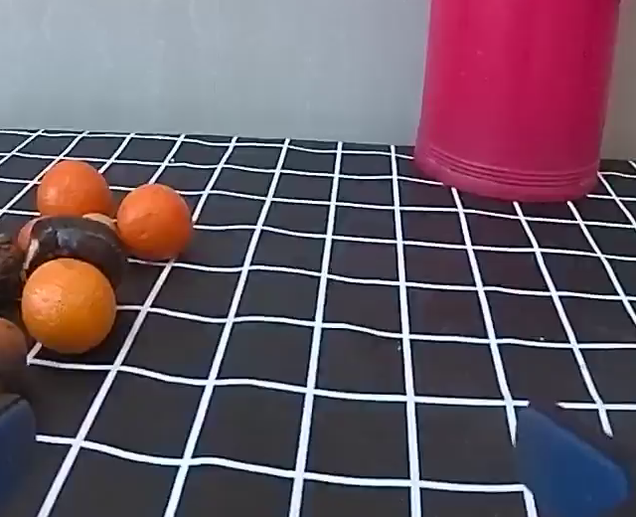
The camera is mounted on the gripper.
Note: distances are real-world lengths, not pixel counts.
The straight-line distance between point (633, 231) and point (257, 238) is 236 mm.
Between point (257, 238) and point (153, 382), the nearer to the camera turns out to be point (153, 382).
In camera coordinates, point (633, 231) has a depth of 440 mm.
